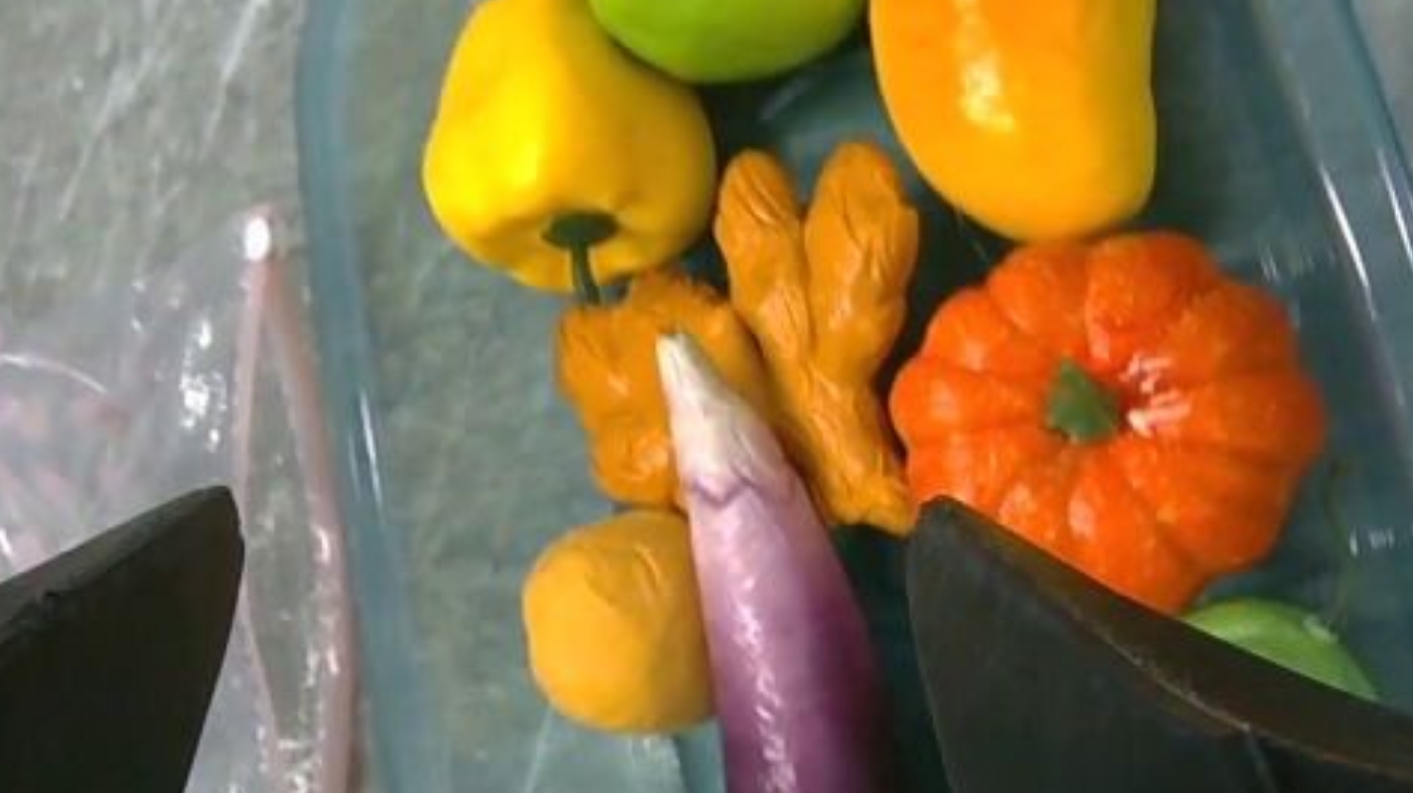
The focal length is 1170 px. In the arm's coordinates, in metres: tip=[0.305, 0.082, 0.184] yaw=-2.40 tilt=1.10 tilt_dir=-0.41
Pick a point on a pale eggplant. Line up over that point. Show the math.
Pale eggplant: at (812, 770)
Spot straight below the gripper: (1039, 493)
Gap right in the image ≈ -0.035 m
Gap up in the image ≈ -0.062 m
Image right, in the arm's axes = (cos(yaw), sin(yaw)) = (cos(-2.40), sin(-2.40)) = (-0.737, -0.675)
Image up, in the arm's axes = (-sin(yaw), cos(yaw)) = (0.675, -0.737)
Move = gap right · image right + gap up · image up = -0.035 · (-0.737, -0.675) + (-0.062) · (0.675, -0.737) = (-0.016, 0.069) m
New position = tip + move = (0.305, 0.082) + (-0.016, 0.069) = (0.289, 0.151) m
Distance to move = √((-0.016)² + 0.069²) = 0.071 m
Lined up to begin with (within 0.02 m)? 0.071 ≥ 0.02, so no
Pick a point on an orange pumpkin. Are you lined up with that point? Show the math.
Orange pumpkin: at (1110, 397)
Spot straight below the gripper: (1039, 493)
Gap right in the image ≈ 0.035 m
Gap up in the image ≈ 0.020 m
Image right, in the arm's axes = (cos(yaw), sin(yaw)) = (cos(-2.40), sin(-2.40)) = (-0.737, -0.675)
Image up, in the arm's axes = (-sin(yaw), cos(yaw)) = (0.675, -0.737)
Move = gap right · image right + gap up · image up = 0.035 · (-0.737, -0.675) + 0.020 · (0.675, -0.737) = (-0.012, -0.038) m
New position = tip + move = (0.305, 0.082) + (-0.012, -0.038) = (0.293, 0.044) m
Distance to move = √((-0.012)² + (-0.038)²) = 0.040 m
Lined up (within 0.02 m)? 0.040 ≥ 0.02, so no
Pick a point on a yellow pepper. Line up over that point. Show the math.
Yellow pepper: at (567, 156)
Spot straight below the gripper: (1039, 493)
Gap right in the image ≈ -0.090 m
Gap up in the image ≈ 0.082 m
Image right, in the arm's axes = (cos(yaw), sin(yaw)) = (cos(-2.40), sin(-2.40)) = (-0.737, -0.675)
Image up, in the arm's axes = (-sin(yaw), cos(yaw)) = (0.675, -0.737)
Move = gap right · image right + gap up · image up = -0.090 · (-0.737, -0.675) + 0.082 · (0.675, -0.737) = (0.122, 0.000) m
New position = tip + move = (0.305, 0.082) + (0.122, 0.000) = (0.427, 0.082) m
Distance to move = √(0.122² + 0.000²) = 0.122 m
Lined up to begin with (within 0.02 m)? 0.122 ≥ 0.02, so no
